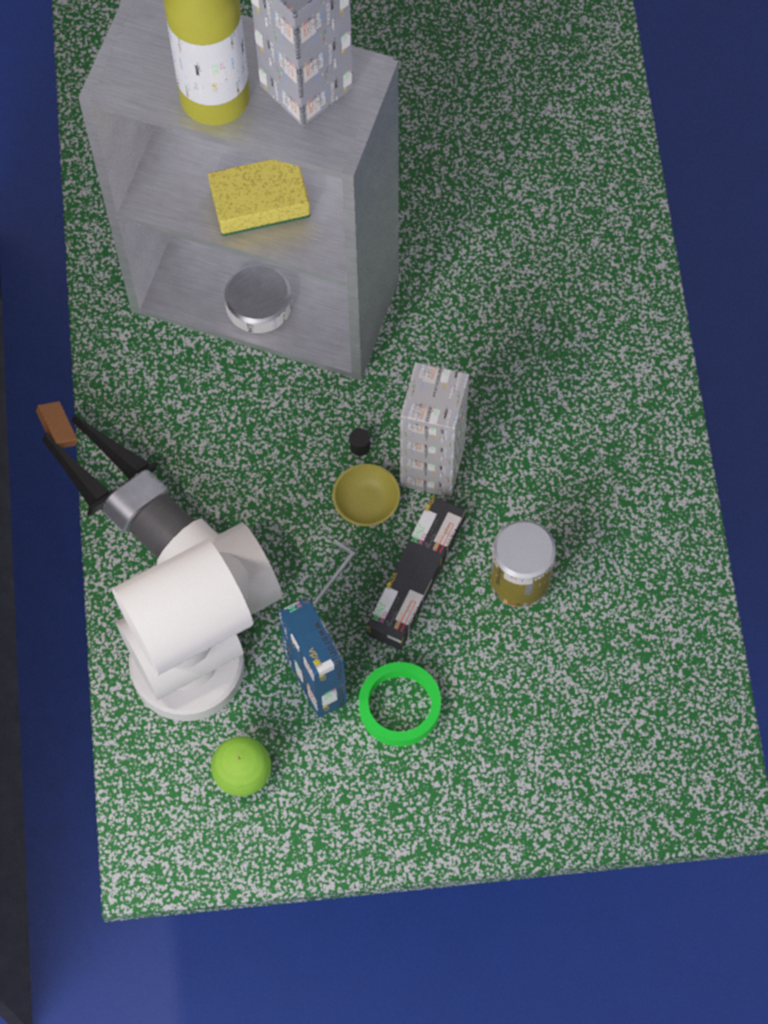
The distance of the box near (416,573) from the can near (522,563) is about 0.14 metres.
Along the camera's viewing axis, the box near (416,573) is 2.69 metres out.
Between the can near (522,563) and pixel (260,946), the more distant from the lens is pixel (260,946).
The estimated depth of the block near (56,424) from the camera is 2.72 metres.
The vector from the block near (56,424) to the sponge near (258,196) has a length of 0.38 metres.
